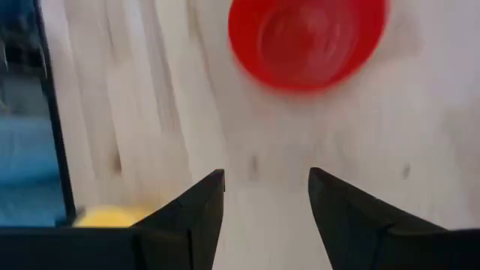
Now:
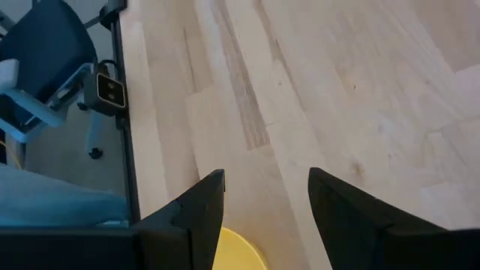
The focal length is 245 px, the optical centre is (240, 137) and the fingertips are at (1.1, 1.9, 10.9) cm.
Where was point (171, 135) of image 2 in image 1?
[94, 110]
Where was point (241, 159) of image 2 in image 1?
[156, 142]
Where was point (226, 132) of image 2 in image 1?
[143, 113]
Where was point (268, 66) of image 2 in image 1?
[185, 47]
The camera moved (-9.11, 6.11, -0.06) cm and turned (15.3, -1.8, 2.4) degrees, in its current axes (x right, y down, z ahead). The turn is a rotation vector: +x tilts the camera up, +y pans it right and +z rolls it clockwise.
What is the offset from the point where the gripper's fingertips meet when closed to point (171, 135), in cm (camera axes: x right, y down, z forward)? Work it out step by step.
Same point in image 1: (94, 110)
Lens distortion: small
With the camera's turn undone = (94, 110) rotated by (-15.3, 1.8, -2.4) degrees = (103, 182)
Shift in x = 103 − 171 = -68 px
Pixels from centre = 103 − 240 = -137 px
Depth = (focal length × move right − pixels from centre × move ahead) ÷ shift = (245 × (-9.11) − (-137) × (-0.06)) ÷ (-68) = (-2231.95 − 8.22) ÷ (-68) = -2240.17 ÷ (-68) = 32.9 cm
Right of the camera ≈ -9.4 cm
Down from the camera ≈ -0.2 cm
Offset = (right, down, depth) − fingertips = (-9.4, -0.2, 32.9) − (1.1, 1.9, 10.9) = (-10.5, -2.1, 22.0) cm
Is that point where the fingertips would close? no
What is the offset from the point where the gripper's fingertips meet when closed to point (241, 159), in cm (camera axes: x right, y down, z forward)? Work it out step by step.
Same point in image 1: (156, 142)
Lens distortion: small
With the camera's turn undone = (156, 142) rotated by (-15.3, 1.8, -2.4) degrees = (163, 213)
Shift in x = 163 − 241 = -78 px
Pixels from centre = 163 − 240 = -77 px
Depth = (focal length × move right − pixels from centre × move ahead) ÷ shift = (245 × (-9.11) − (-77) × (-0.06)) ÷ (-78) = (-2231.95 − 4.62) ÷ (-78) = -2236.57 ÷ (-78) = 28.7 cm
Right of the camera = (x − centre x) × depth ÷ focal length = (241 − 240) × 28.7 ÷ 245 = 0.1 cm
Down from the camera = (y − centre y) × depth ÷ focal length = (159 − 137) × 28.7 ÷ 245 = 2.6 cm
Offset = (right, down, depth) − fingertips = (0.1, 2.6, 28.7) − (1.1, 1.9, 10.9) = (-1.0, 0.7, 17.8) cm
Is that point where the fingertips would close? no
